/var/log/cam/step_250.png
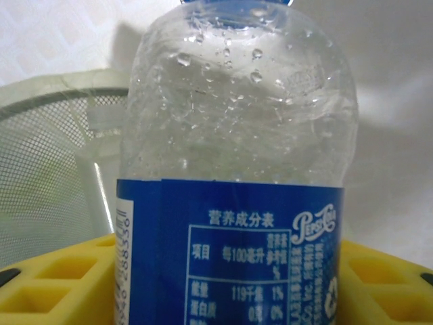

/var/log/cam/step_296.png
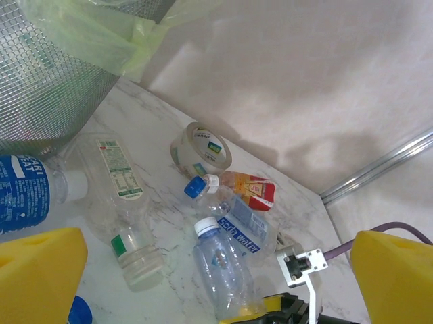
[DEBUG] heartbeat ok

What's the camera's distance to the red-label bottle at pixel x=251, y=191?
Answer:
Roughly 0.442 metres
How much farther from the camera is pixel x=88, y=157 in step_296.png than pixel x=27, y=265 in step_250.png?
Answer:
0.202 metres
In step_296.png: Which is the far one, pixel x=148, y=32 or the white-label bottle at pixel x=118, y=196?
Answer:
The white-label bottle at pixel x=118, y=196
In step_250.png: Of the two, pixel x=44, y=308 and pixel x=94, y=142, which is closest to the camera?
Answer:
Pixel x=44, y=308
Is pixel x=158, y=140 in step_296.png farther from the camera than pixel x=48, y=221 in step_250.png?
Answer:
Yes
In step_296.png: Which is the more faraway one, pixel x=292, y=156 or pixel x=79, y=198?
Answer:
Pixel x=292, y=156
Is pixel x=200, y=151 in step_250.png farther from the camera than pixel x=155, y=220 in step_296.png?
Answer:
No
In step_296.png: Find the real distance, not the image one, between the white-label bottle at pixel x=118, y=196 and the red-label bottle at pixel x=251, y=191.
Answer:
Roughly 0.239 metres
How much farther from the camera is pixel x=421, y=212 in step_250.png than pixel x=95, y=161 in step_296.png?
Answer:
0.123 metres
